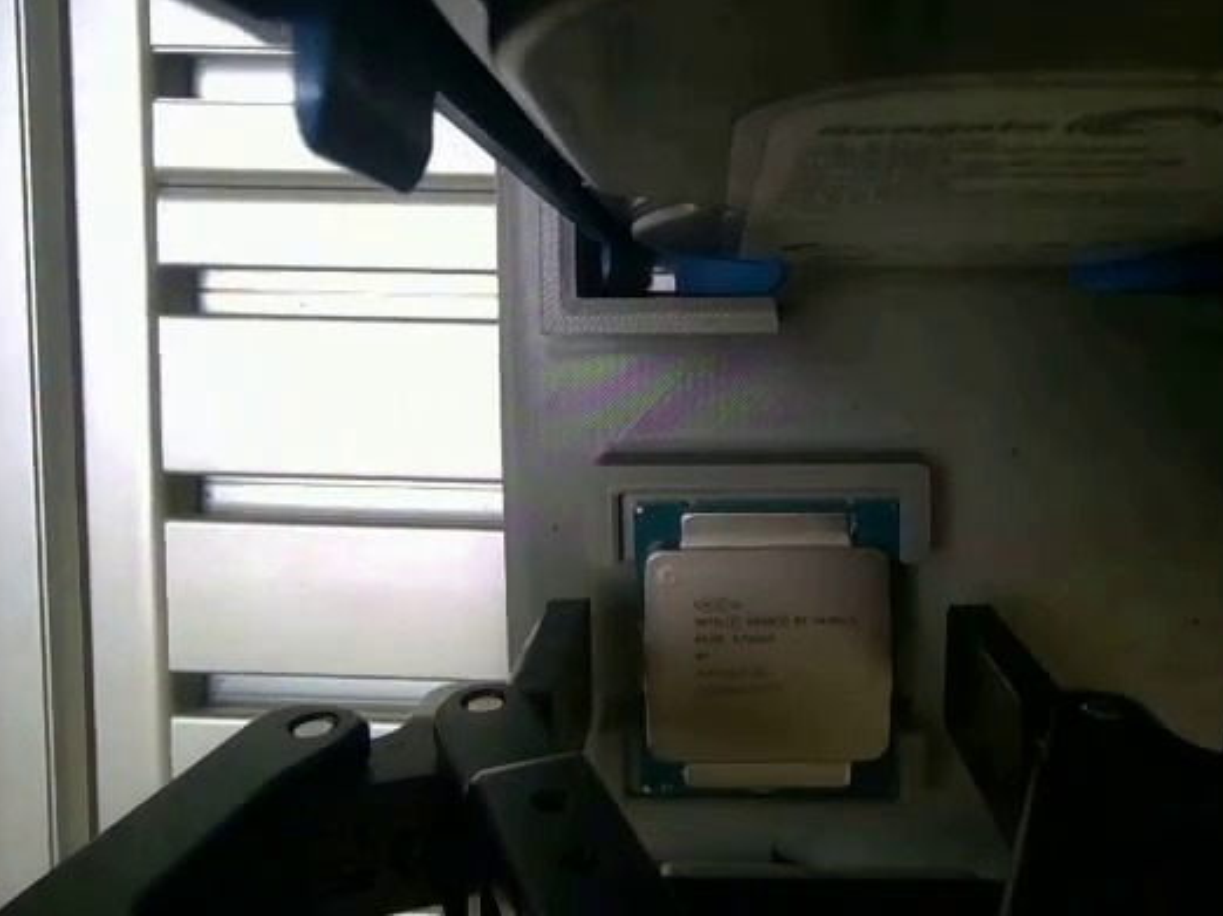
0.76 in: is the cpu wider than that? (yes/no)
yes
